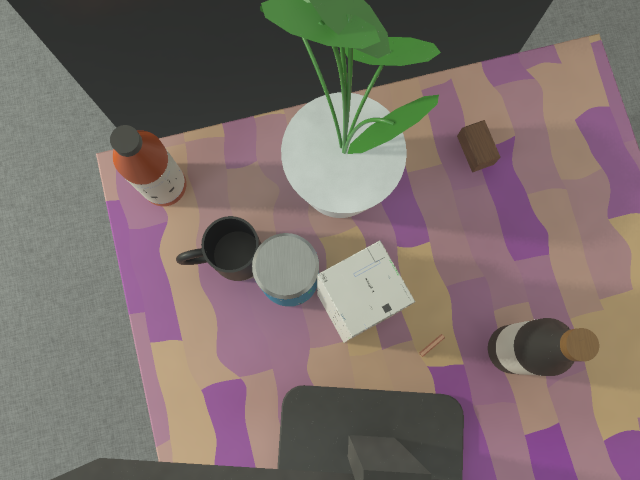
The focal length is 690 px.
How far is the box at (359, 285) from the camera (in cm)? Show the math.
True size: about 6.7 cm
Opposite edges: (345, 260), (379, 322)
Apparent size = sqrt((379 - 345)^2 + (322 - 260)^2) = 71 px
Distance from the camera = focal length * true size / apparent size = 690 * 6.7 / 71 = 65.1 cm
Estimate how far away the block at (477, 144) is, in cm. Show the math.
True size: about 5.6 cm
Opposite edges: (470, 125), (486, 166)
Apparent size = sqrt((486 - 470)^2 + (166 - 125)^2) = 44 px
Distance from the camera = focal length * true size / apparent size = 690 * 5.6 / 44 = 87.8 cm
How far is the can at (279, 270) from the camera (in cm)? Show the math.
True size: about 7.2 cm
Opposite edges: (252, 270), (318, 270)
Apparent size = 318 - 252 = 66 px
Distance from the camera = focal length * true size / apparent size = 690 * 7.2 / 66 = 75.3 cm
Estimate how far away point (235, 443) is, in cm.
82.9
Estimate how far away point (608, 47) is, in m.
1.823
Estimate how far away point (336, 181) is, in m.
0.757
